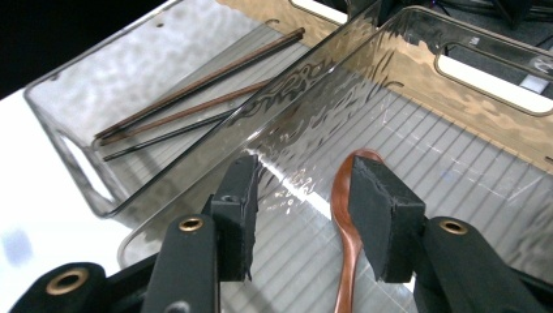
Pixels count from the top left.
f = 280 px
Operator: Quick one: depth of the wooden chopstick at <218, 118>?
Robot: approximately 274 millimetres
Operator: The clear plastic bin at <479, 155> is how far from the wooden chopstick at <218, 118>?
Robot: approximately 224 millimetres
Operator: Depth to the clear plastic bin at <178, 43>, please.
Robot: approximately 290 millimetres
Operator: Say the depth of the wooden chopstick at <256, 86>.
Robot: approximately 286 millimetres
